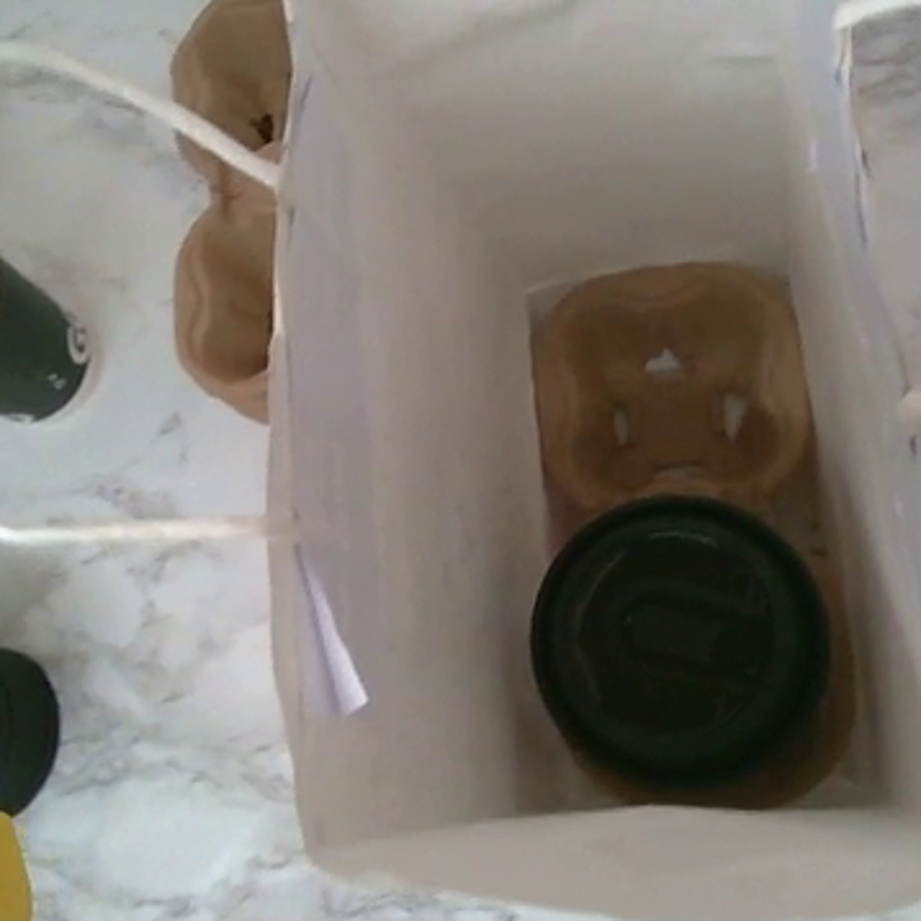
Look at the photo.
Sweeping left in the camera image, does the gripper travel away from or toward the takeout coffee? away from
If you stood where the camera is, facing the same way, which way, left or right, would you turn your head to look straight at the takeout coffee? right
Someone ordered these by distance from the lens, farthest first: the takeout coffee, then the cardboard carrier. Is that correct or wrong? wrong
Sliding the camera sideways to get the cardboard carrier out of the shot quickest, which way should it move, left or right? left
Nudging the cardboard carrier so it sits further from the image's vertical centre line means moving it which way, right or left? right
